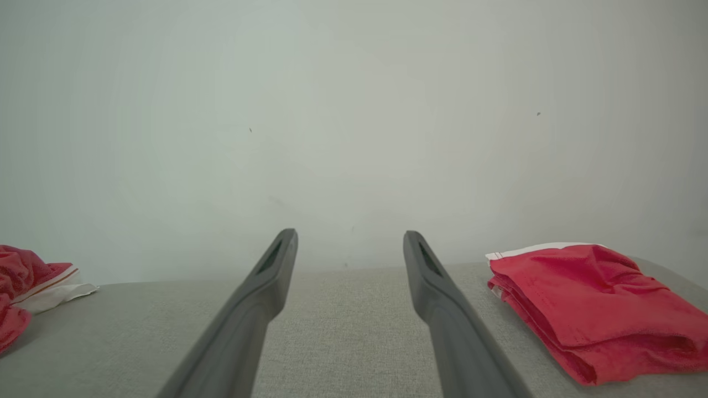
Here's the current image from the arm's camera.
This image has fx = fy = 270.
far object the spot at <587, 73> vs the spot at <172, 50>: The spot at <172, 50>
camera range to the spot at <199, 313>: 349 millimetres
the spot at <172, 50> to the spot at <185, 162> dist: 226 millimetres
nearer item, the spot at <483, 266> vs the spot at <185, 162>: The spot at <483, 266>
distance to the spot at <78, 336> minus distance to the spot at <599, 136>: -131 millimetres
